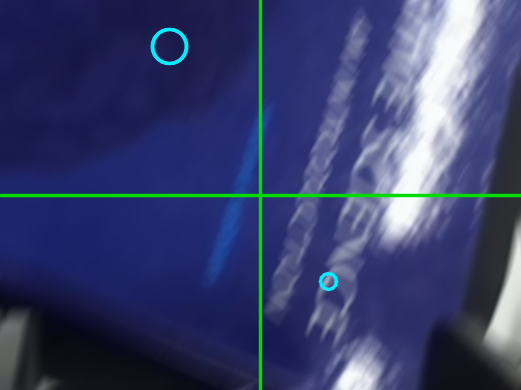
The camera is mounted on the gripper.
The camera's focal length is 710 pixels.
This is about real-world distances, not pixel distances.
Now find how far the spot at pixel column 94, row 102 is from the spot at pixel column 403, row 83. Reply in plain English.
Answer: Around 9.1 centimetres, point to point.
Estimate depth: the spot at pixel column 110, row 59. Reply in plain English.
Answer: Depth: 15.4 centimetres.
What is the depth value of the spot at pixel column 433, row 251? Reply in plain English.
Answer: The depth is 20.4 centimetres.
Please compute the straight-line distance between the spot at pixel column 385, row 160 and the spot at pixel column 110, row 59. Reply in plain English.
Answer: Straight line: 8.0 centimetres.
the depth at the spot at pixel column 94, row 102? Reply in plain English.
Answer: Close to 15.0 centimetres.
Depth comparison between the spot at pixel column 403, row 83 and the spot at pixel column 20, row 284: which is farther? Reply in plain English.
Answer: My answer is the spot at pixel column 403, row 83.
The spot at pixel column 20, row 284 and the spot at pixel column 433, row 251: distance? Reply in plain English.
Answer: They're about 11.4 centimetres apart.
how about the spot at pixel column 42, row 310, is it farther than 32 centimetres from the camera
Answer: No
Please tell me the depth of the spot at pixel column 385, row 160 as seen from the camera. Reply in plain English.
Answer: Around 19.8 centimetres.
